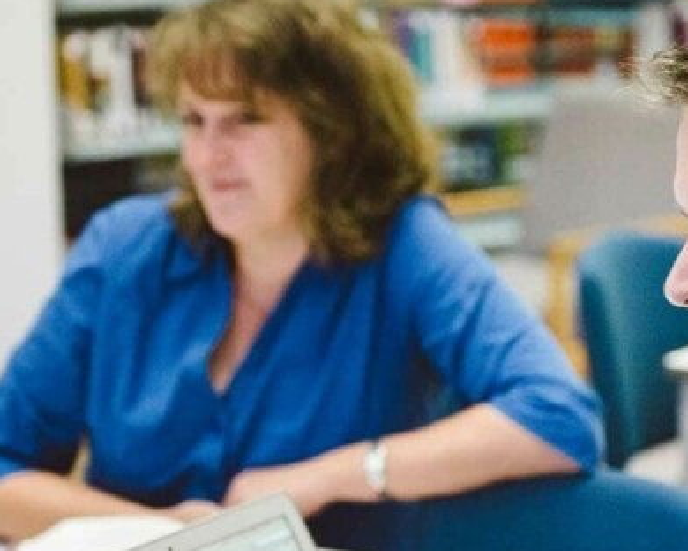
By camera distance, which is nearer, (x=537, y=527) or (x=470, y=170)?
(x=537, y=527)

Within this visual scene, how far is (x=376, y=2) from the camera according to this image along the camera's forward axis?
18.6 feet

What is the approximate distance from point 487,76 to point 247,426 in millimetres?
3962

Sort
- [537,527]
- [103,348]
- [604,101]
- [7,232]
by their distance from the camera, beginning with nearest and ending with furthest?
[537,527] → [103,348] → [7,232] → [604,101]

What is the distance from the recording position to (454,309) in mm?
2338

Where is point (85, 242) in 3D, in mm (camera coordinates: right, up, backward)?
(-342, 43, -2533)

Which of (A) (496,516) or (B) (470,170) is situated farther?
(B) (470,170)

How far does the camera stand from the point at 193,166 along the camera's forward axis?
2391 mm

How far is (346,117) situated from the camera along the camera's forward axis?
2.44 m

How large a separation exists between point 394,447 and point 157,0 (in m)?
3.02

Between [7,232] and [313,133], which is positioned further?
[7,232]

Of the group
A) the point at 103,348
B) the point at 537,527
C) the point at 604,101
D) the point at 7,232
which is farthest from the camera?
the point at 604,101

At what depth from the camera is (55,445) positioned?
96.9 inches

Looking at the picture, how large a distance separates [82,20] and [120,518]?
3.35 metres

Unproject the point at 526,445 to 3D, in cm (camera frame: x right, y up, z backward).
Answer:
(21, -20, -217)

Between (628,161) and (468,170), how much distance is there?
0.91 meters

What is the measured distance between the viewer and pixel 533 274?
538 centimetres

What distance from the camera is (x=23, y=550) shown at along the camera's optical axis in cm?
200

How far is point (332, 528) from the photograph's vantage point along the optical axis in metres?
2.31

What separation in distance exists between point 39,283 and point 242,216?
2.37 m

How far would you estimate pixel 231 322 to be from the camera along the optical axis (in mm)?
2452

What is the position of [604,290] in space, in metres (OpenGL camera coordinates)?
(0.45, -0.03, -3.27)

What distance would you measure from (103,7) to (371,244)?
2.76 metres
